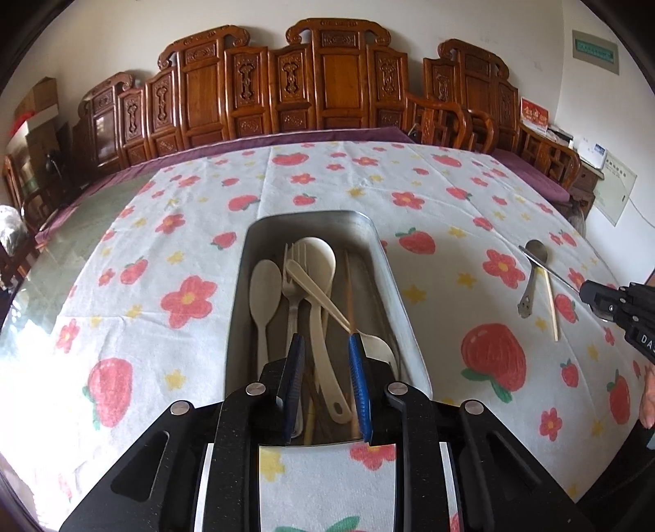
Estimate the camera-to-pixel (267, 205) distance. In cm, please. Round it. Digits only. 36
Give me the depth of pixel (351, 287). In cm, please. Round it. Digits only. 25
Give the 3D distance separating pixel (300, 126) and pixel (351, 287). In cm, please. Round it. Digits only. 113
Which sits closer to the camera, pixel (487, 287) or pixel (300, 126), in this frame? pixel (487, 287)
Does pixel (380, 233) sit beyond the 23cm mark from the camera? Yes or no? yes
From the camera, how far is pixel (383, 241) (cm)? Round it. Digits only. 30
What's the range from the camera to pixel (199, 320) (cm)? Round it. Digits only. 23
